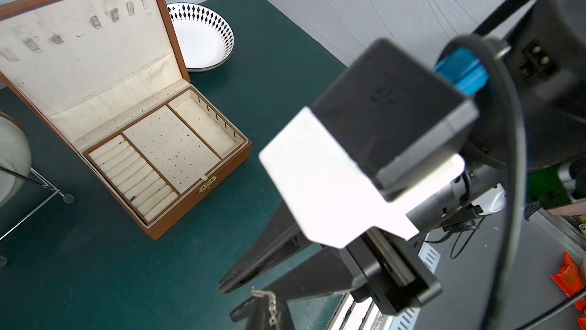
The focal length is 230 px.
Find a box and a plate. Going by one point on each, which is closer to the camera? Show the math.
Box: pixel (82, 48), depth ≈ 31.6 cm
Plate: pixel (203, 32), depth ≈ 58.1 cm
Compare the depths: 31.6 < 58.1
Closer: box
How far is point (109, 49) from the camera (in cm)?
34.1
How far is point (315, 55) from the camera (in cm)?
65.7
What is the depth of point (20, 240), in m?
0.348
